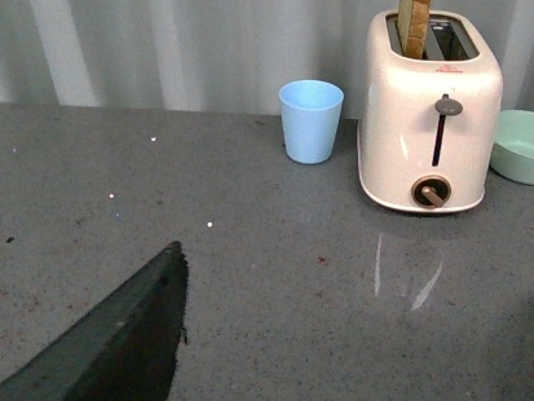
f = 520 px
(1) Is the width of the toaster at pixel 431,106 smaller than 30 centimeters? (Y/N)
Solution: Y.
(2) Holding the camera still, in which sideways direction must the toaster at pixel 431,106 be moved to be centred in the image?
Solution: Left.
